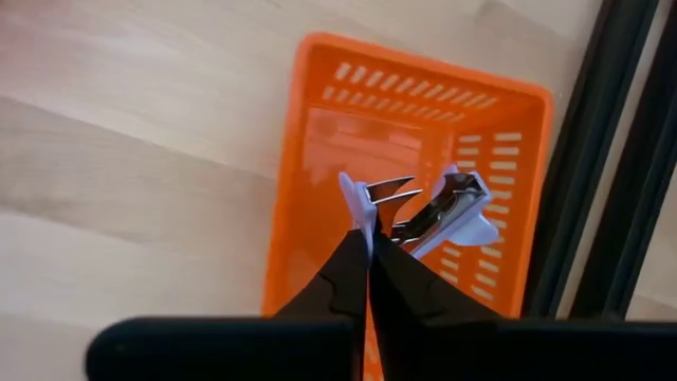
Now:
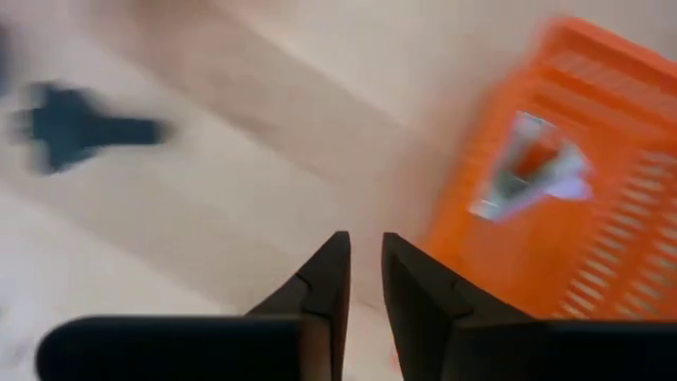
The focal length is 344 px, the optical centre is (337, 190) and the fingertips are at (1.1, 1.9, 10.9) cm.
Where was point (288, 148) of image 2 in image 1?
[96, 221]
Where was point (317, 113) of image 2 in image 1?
[120, 175]
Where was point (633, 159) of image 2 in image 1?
[455, 142]
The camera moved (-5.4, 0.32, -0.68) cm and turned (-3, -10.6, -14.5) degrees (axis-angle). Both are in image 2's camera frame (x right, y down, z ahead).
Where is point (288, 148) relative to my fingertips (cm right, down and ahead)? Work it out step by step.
Match in image 1: (96, 221)
Lens distortion: small
Corrected for the turn = (96, 221) rotated by (3, 10.6, 14.5) degrees = (182, 153)
Disparity in x = 182 - 288 = -106 px
Pixels from centre = 182 - 337 = -155 px
Depth = (focal length * move right - pixels from centre * move ahead) / disparity = (344 * (-5.4) - (-155) * (-0.68)) / (-106) = (-1857.6 - 105.4) / (-106) = -1963 / (-106) = 18.5 cm
Right of the camera = (x - centre x) * depth / focal length = (288 - 337) * 18.5 / 344 = -2.6 cm
Down from the camera = (y - centre y) * depth / focal length = (148 - 190) * 18.5 / 344 = -2.3 cm
Offset = (right, down, depth) - fingertips = (-2.6, -2.3, 18.5) - (1.1, 1.9, 10.9) = (-3.7, -4.2, 7.6) cm
Between the fingers? no
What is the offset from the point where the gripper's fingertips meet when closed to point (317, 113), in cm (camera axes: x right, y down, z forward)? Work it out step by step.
Match in image 1: (120, 175)
Lens distortion: small
Corrected for the turn = (120, 175) rotated by (3, 10.6, 14.5) degrees = (210, 117)
Disparity in x = 210 - 317 = -107 px
Pixels from centre = 210 - 337 = -127 px
Depth = (focal length * move right - pixels from centre * move ahead) / disparity = (344 * (-5.4) - (-127) * (-0.68)) / (-107) = (-1857.6 - 86.36) / (-107) = -1943.96 / (-107) = 18.2 cm
Right of the camera = (x - centre x) * depth / focal length = (317 - 337) * 18.2 / 344 = -1.1 cm
Down from the camera = (y - centre y) * depth / focal length = (113 - 190) * 18.2 / 344 = -4.1 cm
Offset = (right, down, depth) - fingertips = (-1.1, -4.1, 18.2) - (1.1, 1.9, 10.9) = (-2.2, -6.0, 7.3) cm
Between the fingers? no
